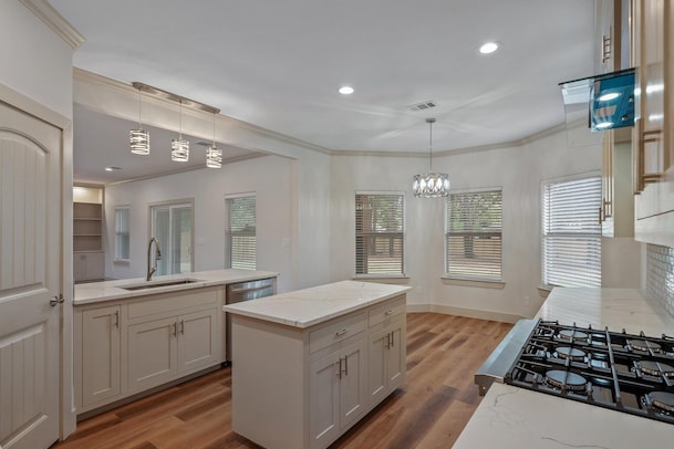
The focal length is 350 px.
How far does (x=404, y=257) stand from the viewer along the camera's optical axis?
570 centimetres

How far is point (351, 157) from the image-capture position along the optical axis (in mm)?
5620

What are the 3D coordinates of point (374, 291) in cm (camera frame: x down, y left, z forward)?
(53, -30, 276)

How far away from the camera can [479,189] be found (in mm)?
5311

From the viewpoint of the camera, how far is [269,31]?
2290mm

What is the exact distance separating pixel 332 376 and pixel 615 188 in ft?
5.99

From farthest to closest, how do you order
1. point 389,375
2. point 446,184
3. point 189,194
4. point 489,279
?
point 189,194 > point 489,279 > point 446,184 > point 389,375

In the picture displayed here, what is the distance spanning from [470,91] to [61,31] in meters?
3.17

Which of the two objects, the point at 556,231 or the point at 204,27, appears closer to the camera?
the point at 204,27

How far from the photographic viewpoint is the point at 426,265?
18.9 feet

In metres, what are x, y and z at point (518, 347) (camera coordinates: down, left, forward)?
(0.44, -0.65, 1.25)

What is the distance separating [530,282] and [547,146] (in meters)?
1.84

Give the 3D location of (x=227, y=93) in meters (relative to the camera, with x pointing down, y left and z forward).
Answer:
(-1.24, 1.04, 3.27)

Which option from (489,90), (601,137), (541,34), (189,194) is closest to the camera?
(601,137)

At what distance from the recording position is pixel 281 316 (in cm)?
199

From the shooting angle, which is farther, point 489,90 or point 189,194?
point 189,194

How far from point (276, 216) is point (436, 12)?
12.3 ft

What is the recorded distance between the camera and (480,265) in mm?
5348

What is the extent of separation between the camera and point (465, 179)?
5451mm

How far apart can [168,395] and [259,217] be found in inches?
120

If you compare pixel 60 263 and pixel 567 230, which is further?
pixel 567 230

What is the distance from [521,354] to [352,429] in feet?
5.35

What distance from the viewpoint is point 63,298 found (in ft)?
7.46
